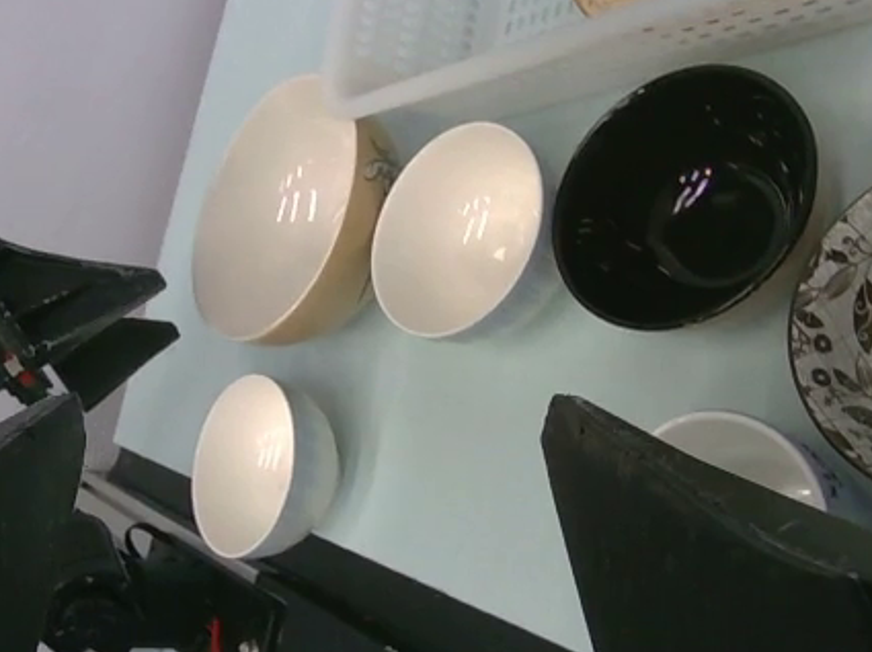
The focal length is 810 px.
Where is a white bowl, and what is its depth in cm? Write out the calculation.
Position in the image: (265, 452)
Endpoints: (264, 378), (264, 554)
Size in the image = 554 - 378 = 176 px
Actual size: about 11.3 cm
Depth = focal length * actual size / size in the image = 810 * 11.3 / 176 = 52.0 cm
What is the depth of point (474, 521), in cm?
43.7
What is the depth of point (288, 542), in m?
0.49
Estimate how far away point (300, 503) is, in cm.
48.2
